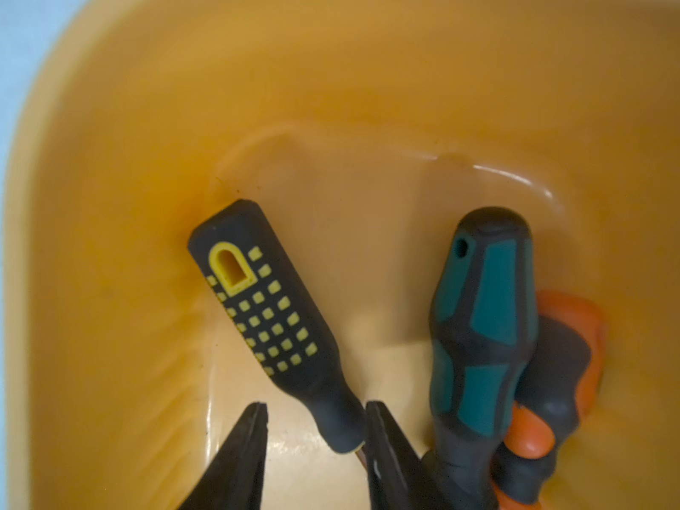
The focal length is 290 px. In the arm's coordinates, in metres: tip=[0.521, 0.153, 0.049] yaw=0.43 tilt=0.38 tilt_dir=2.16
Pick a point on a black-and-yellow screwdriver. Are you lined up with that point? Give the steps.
Black-and-yellow screwdriver: at (234, 247)
Spot straight below the gripper: (318, 415)
Offset right in the image ≈ -0.025 m
Offset up in the image ≈ 0.053 m
Image right, in the arm's axes = (cos(yaw), sin(yaw)) = (cos(0.43), sin(0.43)) = (0.909, 0.417)
Image up, in the arm's axes = (-sin(yaw), cos(yaw)) = (-0.417, 0.909)
Move = offset right · image right + offset up · image up = -0.025 · (0.909, 0.417) + 0.053 · (-0.417, 0.909) = (-0.045, 0.038) m
Target = tip + move = (0.521, 0.153) + (-0.045, 0.038) = (0.476, 0.191) m
Distance to move = √((-0.045)² + 0.038²) = 0.059 m
Lined up (within 0.02 m)? 0.059 ≥ 0.02, so no
